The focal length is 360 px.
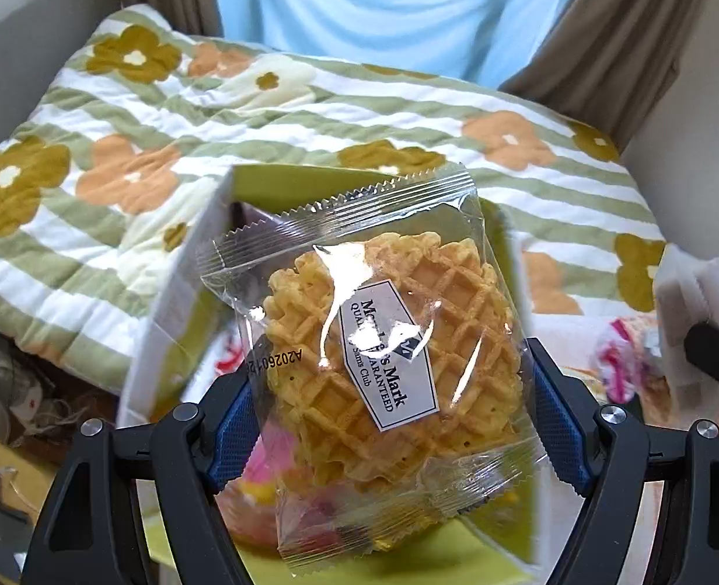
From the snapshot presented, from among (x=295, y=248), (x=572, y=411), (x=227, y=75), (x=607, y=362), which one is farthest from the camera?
(x=227, y=75)

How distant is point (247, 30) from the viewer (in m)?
1.005

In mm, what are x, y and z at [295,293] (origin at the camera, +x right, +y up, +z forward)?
(-19, -1, 105)

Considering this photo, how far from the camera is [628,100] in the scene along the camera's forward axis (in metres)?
0.926

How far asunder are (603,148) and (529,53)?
0.465m

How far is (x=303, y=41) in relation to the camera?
41.39 inches

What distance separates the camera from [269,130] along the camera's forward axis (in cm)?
80.2

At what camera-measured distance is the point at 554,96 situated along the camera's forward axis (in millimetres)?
1079

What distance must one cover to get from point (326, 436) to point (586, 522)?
67 millimetres

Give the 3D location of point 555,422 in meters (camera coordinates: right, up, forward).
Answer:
(0.050, -0.036, 0.080)

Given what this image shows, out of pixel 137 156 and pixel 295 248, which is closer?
pixel 295 248

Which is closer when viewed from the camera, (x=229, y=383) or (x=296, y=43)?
(x=229, y=383)

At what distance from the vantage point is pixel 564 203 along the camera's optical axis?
789mm

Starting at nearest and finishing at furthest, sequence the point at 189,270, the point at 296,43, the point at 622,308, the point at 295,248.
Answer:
the point at 295,248, the point at 189,270, the point at 622,308, the point at 296,43

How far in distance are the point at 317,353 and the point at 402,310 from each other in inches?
1.05

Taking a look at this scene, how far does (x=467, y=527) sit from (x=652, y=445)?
0.233 metres

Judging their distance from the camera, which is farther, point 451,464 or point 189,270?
point 189,270

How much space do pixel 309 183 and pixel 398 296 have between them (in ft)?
0.746

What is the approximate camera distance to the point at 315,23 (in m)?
0.996

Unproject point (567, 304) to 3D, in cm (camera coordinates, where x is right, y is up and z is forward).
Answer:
(42.2, -3.5, 64.8)

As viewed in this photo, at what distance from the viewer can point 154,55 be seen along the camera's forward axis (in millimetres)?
762

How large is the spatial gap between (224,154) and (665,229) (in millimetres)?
1332

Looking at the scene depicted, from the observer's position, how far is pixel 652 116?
877 millimetres
